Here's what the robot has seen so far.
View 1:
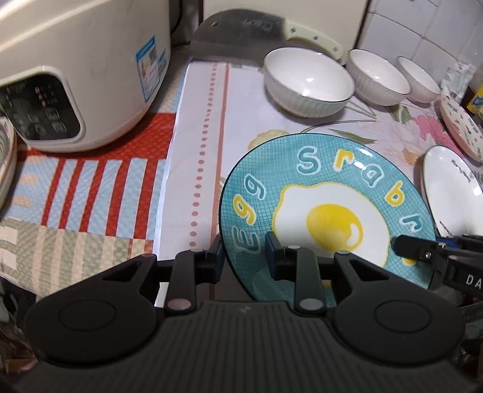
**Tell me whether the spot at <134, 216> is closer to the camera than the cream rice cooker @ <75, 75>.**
No.

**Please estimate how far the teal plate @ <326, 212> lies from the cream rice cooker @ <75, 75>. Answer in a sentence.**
It's about 24.9 centimeters.

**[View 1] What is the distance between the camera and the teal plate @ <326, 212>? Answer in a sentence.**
It's roughly 19.1 centimeters from the lens.

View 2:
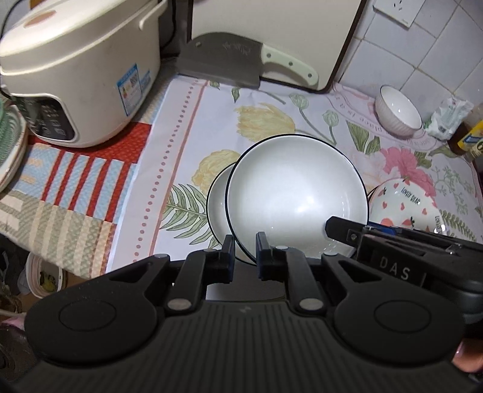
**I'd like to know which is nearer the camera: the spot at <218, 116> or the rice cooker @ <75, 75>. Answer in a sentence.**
The rice cooker @ <75, 75> sits closer.

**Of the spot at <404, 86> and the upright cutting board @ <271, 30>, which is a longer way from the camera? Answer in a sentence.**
The farther one is the spot at <404, 86>.

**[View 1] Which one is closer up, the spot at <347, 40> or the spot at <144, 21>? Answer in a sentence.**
The spot at <144, 21> sits closer.

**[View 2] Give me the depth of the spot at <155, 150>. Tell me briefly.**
Estimated at 30.2 centimeters.

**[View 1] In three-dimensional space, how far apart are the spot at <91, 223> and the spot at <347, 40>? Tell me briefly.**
approx 46.3 centimeters

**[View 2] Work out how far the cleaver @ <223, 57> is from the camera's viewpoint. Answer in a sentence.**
Its depth is about 34.0 centimeters.

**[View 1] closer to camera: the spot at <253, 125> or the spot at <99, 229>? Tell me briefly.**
Should be the spot at <99, 229>.

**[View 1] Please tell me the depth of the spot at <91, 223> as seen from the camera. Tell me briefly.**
About 19.3 centimeters.

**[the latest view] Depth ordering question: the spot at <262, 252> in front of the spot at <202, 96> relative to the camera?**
Yes.

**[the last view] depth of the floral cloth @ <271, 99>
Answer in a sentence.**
It's roughly 37.0 centimeters from the lens.

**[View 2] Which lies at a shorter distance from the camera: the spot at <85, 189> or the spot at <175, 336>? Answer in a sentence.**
The nearer one is the spot at <175, 336>.

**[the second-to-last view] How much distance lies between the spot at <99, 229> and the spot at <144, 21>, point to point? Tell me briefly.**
Roughly 21.2 centimeters in a straight line.

